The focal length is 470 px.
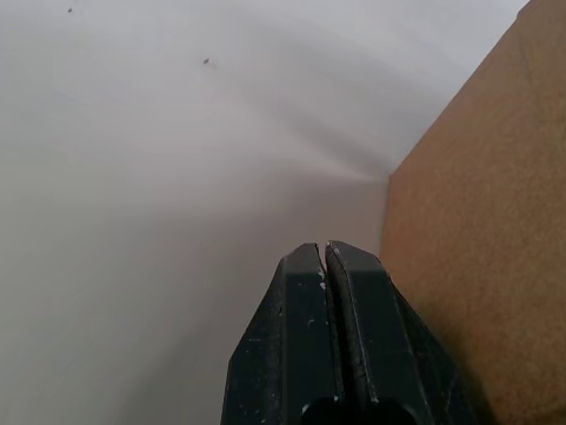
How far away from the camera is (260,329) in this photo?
68 mm

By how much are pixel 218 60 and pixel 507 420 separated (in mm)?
133

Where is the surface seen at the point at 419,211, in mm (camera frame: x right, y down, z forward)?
(33, 0, 114)

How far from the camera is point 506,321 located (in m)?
0.068

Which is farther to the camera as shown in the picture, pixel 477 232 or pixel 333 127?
pixel 333 127

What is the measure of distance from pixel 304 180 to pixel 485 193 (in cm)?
6.1

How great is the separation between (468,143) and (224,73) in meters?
0.084

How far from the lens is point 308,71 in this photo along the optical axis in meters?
0.173

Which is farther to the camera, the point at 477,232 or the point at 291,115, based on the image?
the point at 291,115

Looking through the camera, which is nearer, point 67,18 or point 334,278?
point 334,278

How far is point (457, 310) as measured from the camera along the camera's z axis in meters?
0.080

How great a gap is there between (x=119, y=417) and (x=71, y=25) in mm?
115

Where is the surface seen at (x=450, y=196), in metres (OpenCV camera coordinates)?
(0.036, -0.004, 0.100)

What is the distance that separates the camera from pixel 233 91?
15.0 centimetres

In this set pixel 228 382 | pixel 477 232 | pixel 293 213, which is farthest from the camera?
pixel 293 213

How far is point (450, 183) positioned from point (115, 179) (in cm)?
7.8

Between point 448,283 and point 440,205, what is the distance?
2.3 cm

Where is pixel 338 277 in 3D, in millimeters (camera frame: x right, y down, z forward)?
(9, 11, 79)

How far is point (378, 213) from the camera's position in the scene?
14.4 cm

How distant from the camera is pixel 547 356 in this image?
6.0 cm

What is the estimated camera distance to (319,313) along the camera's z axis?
0.068m

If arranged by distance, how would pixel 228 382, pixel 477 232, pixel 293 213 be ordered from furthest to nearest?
pixel 293 213 > pixel 477 232 > pixel 228 382

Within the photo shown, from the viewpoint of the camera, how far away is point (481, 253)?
8.0 cm
